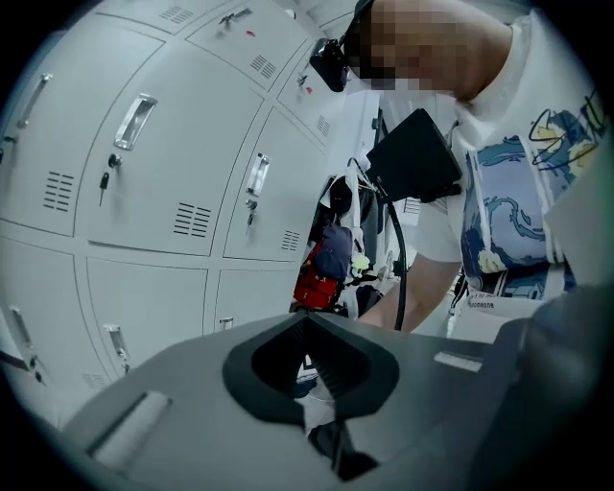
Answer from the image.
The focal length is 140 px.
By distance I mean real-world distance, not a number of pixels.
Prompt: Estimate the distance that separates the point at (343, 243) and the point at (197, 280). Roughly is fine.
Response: About 75 cm.

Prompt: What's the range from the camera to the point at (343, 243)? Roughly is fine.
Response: I'd say 85 cm.

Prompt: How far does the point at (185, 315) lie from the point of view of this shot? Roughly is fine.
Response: I'd estimate 26 cm.

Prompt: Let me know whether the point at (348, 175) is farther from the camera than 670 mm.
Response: Yes

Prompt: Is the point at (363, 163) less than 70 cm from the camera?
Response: No

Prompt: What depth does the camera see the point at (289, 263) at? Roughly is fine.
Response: It's roughly 47 cm from the lens.

